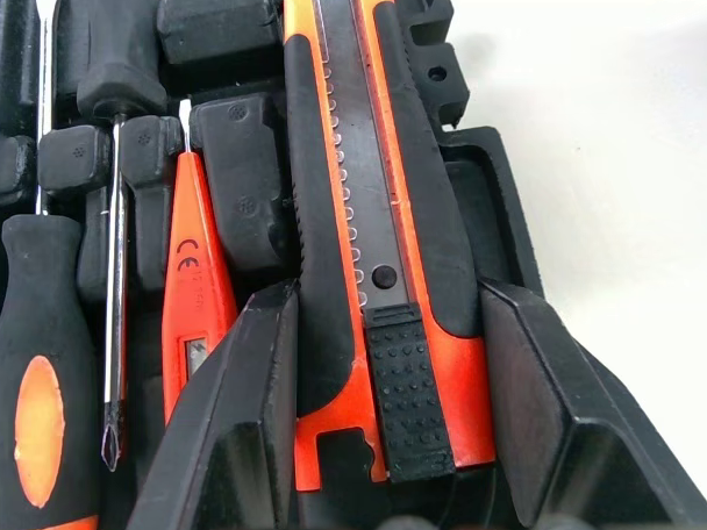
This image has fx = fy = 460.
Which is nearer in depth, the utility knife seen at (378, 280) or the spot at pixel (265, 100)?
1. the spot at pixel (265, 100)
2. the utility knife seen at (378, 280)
2
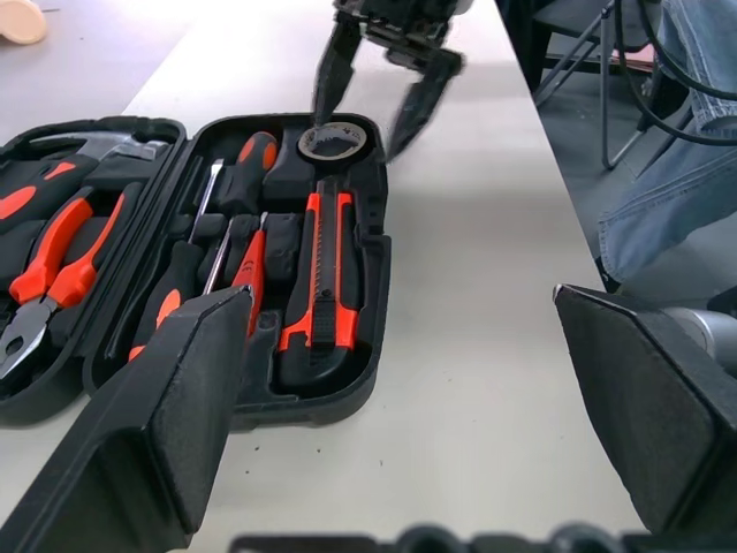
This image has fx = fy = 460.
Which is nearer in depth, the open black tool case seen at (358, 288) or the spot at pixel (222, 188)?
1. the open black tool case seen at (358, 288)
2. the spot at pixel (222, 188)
1
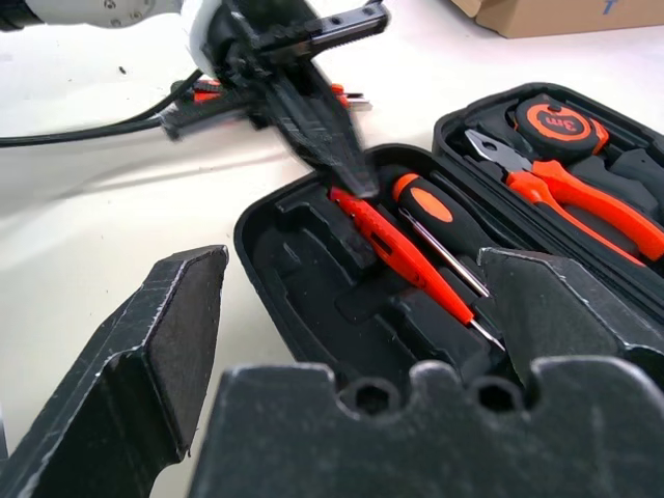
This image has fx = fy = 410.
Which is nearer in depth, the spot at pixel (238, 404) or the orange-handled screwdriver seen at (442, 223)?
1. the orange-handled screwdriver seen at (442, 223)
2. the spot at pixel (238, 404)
2
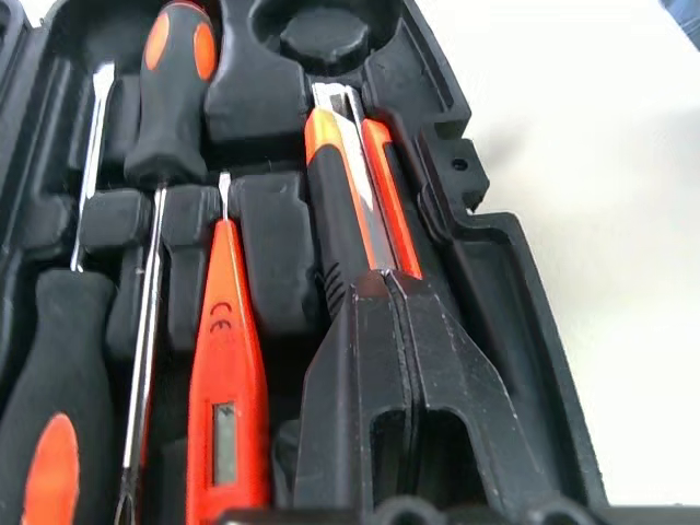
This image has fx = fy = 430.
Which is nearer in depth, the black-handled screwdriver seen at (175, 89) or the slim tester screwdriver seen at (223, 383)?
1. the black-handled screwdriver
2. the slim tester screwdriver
2
